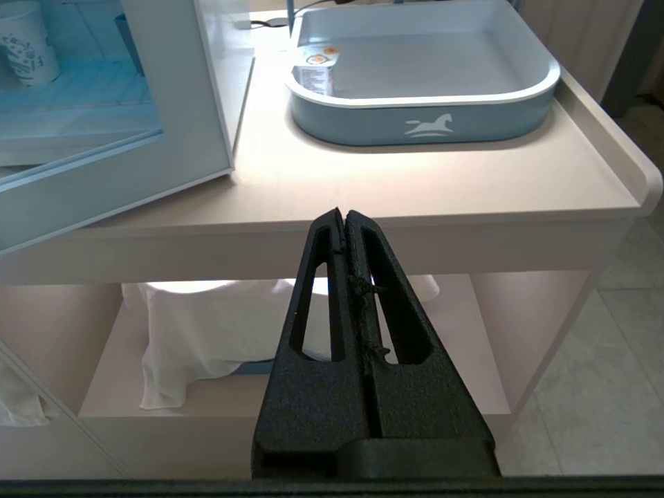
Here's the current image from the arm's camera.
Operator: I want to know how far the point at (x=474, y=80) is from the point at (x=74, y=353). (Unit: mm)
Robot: approx. 869 millimeters
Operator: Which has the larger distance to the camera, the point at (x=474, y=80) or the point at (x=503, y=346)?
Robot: the point at (x=503, y=346)
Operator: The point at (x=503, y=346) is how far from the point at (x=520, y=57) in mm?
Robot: approx. 514 millimeters
